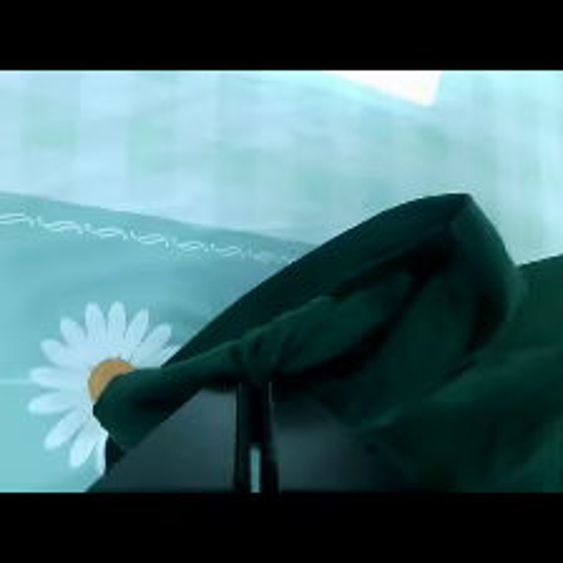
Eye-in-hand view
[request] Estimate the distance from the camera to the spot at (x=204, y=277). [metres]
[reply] 0.489m
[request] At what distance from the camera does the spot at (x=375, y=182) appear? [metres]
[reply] 0.589m
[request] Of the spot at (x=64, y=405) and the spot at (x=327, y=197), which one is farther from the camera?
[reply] The spot at (x=327, y=197)
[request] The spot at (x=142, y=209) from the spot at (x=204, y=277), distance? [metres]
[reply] 0.073m
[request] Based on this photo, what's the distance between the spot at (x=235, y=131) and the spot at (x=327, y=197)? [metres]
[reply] 0.105m
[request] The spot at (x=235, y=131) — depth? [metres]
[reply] 0.526m
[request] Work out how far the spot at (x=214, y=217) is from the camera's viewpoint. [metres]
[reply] 0.503m
